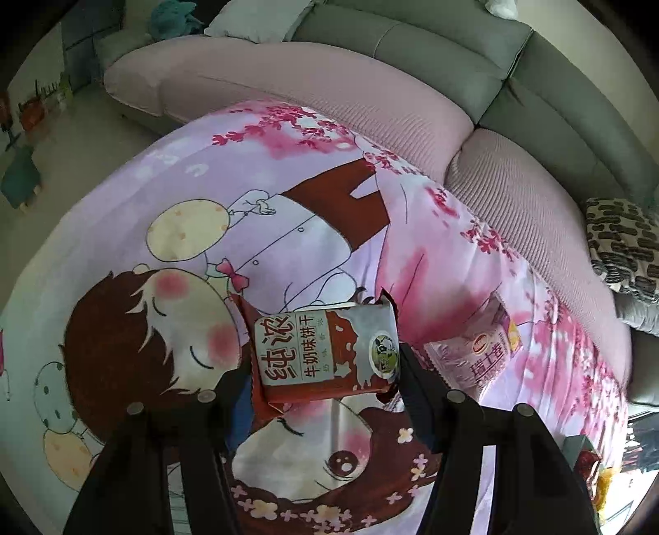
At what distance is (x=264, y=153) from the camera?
0.738 feet

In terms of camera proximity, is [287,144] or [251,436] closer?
[251,436]

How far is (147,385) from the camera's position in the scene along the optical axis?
122 mm

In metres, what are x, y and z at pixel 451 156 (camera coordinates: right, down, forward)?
(0.233, -0.241, 0.396)

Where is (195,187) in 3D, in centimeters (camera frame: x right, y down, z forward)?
(-11.6, -8.3, 18.8)

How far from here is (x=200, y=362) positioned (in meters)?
0.139

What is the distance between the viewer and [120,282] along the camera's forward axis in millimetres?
140

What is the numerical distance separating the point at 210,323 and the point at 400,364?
118mm

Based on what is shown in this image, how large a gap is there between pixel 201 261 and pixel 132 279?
0.058m

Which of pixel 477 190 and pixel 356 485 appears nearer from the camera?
pixel 356 485

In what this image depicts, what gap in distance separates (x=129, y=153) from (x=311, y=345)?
43.22 inches

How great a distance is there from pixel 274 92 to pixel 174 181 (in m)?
0.307

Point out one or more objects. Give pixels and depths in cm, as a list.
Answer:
- red-and-silver biscuit pack (325, 350): 9.7 cm

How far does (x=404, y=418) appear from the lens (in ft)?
0.502

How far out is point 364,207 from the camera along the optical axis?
0.715ft

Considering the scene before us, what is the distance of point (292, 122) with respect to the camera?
267 mm

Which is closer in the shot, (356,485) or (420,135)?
(356,485)

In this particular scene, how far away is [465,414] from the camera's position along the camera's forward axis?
2.43 inches
